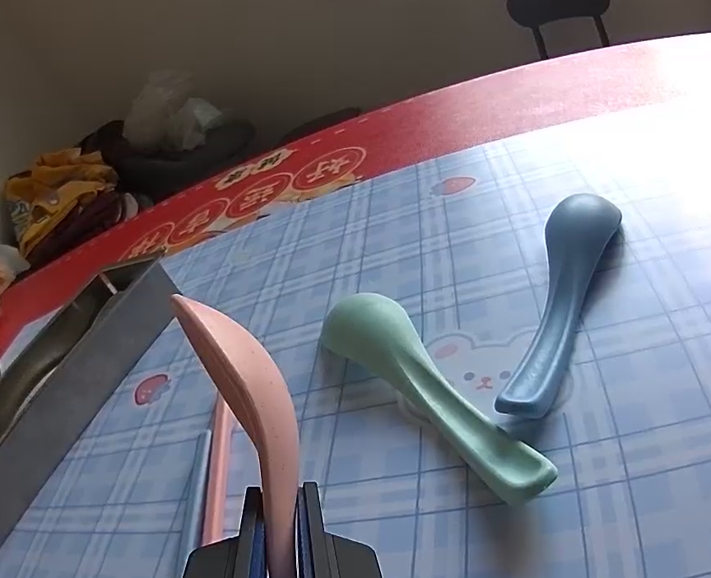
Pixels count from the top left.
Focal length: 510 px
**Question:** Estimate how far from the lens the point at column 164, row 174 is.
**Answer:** It's 40.4 in away.

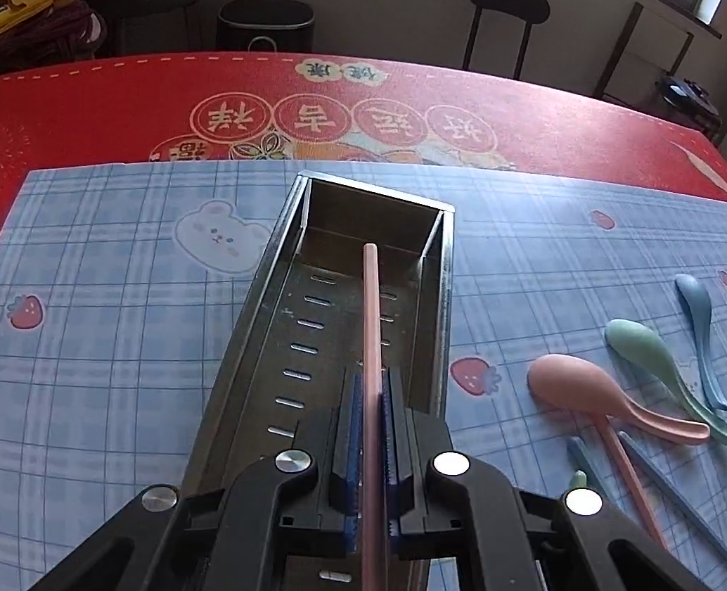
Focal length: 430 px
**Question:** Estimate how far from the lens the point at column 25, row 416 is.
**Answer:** It's 6.7 in away.

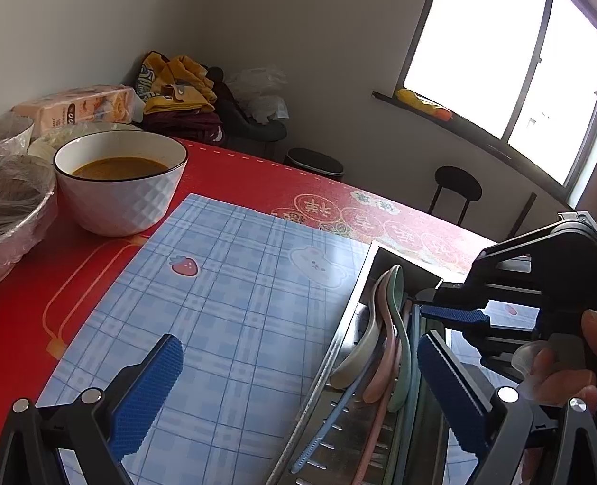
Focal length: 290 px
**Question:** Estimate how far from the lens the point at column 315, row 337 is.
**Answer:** It's 9.1 in away.

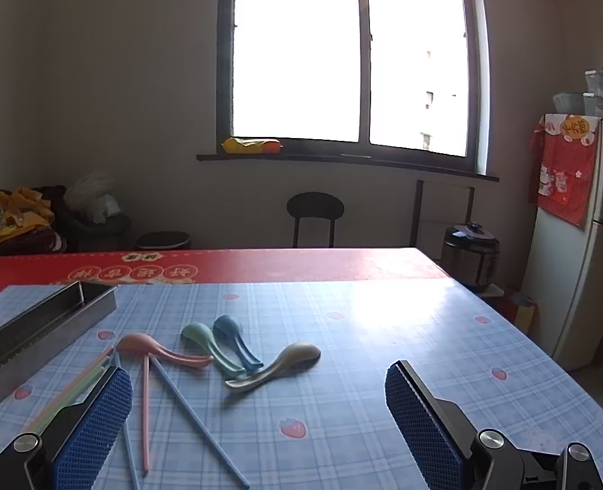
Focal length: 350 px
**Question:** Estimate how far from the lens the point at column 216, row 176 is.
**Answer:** It's 57.5 in away.

